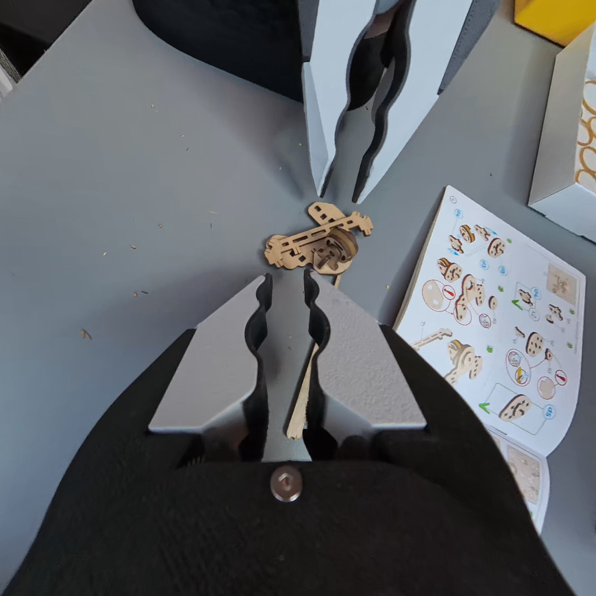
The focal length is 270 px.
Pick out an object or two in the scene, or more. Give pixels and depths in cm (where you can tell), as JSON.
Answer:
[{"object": "strip", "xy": [298, 238], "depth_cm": 17.5}, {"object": "thin wooden stick", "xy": [303, 392]}]

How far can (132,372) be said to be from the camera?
5.57 inches

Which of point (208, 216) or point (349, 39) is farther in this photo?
point (208, 216)

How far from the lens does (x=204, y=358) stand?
0.08m

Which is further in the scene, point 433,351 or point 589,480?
point 589,480

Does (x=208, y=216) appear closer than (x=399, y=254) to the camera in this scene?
Yes

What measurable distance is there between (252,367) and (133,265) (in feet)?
0.38

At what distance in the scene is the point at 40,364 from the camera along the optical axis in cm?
13.2

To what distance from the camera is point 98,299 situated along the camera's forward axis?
0.14 metres

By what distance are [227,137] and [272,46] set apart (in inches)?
2.65

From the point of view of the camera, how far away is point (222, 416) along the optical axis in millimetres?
65

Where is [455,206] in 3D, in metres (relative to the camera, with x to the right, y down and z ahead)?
(0.122, -0.071, 0.211)

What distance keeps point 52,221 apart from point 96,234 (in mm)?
23

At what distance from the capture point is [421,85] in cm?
13.5

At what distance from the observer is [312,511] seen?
0.05m

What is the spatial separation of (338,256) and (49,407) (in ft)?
0.58

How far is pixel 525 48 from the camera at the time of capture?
0.27m

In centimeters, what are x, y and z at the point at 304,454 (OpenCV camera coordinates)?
(0.3, 9.2, 15.5)
